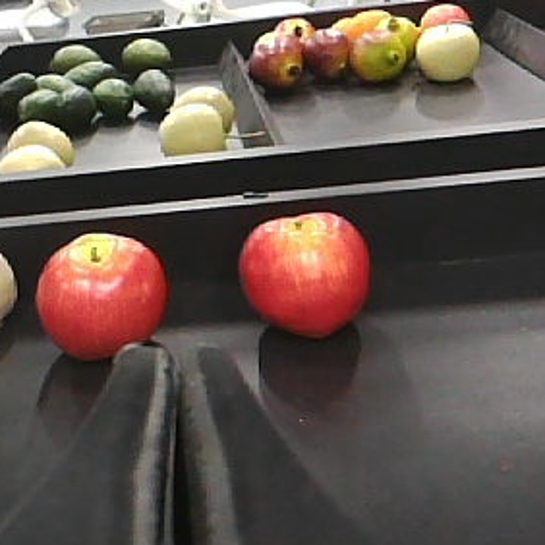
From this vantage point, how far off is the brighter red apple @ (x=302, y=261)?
0.681 metres.
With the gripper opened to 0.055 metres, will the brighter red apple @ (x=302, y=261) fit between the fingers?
No.
